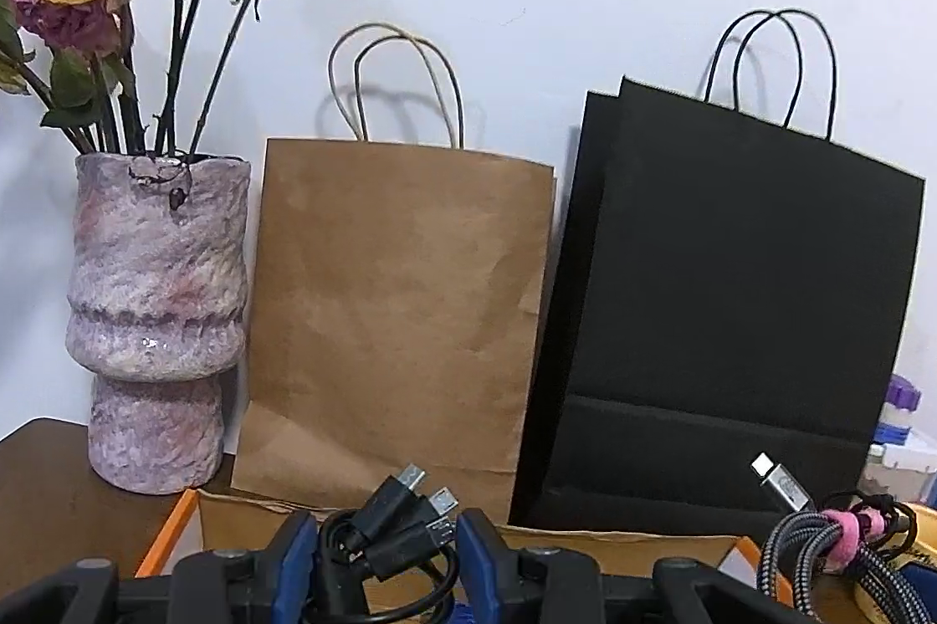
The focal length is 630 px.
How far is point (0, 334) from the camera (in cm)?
53.2
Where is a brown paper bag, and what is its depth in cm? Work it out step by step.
Pixel: (391, 313)
Edge pixels: (257, 255), (541, 284)
Size in pixels = sqrt((541 - 257)^2 + (284 - 255)^2) = 285 px
True size: about 20.2 cm
Depth = focal length * true size / size in pixels = 630 * 20.2 / 285 = 44.7 cm
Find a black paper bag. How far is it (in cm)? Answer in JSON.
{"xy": [726, 313], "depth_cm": 35.3}
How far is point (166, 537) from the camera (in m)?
0.269
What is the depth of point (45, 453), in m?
0.455
